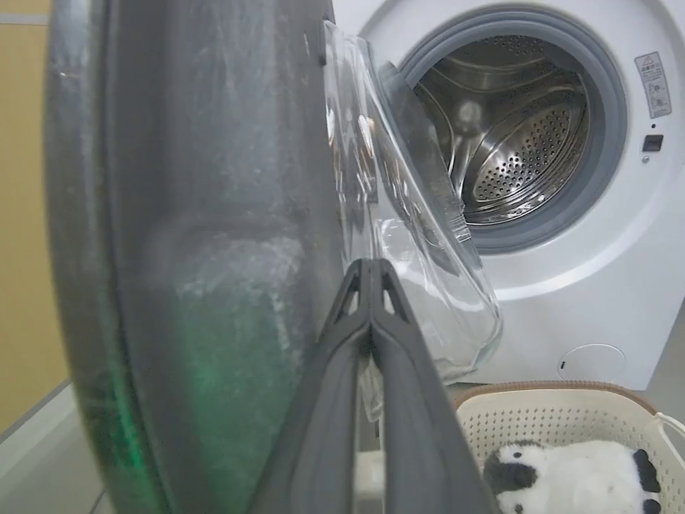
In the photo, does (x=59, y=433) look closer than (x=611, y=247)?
No

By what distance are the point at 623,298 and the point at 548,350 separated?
0.152 m

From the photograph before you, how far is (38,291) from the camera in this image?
2.436ft

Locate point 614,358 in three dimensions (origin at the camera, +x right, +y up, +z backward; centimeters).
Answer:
(47.5, -18.0, -56.0)

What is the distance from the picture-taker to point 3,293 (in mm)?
688

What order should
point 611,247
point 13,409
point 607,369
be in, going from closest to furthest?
point 611,247 → point 607,369 → point 13,409

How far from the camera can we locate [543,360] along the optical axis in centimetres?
59.8

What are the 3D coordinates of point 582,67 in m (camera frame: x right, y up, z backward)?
(0.301, 0.240, -0.396)

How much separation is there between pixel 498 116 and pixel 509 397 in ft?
2.020

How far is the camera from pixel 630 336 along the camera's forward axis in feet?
1.742

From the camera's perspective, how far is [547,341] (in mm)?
576

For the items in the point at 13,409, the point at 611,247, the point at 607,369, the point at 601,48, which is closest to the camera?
the point at 601,48

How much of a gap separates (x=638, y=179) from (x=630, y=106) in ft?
0.340

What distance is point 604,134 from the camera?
16.50 inches

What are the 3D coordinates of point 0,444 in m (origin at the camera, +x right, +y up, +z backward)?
(-0.663, -0.363, -0.701)

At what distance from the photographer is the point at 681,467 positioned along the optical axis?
365 millimetres

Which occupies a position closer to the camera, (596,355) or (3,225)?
(596,355)

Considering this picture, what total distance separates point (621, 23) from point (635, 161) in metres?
0.175

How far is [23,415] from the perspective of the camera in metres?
0.732

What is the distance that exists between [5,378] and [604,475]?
1.011 meters

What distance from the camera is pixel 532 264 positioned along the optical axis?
0.531 m

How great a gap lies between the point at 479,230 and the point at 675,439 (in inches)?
20.02
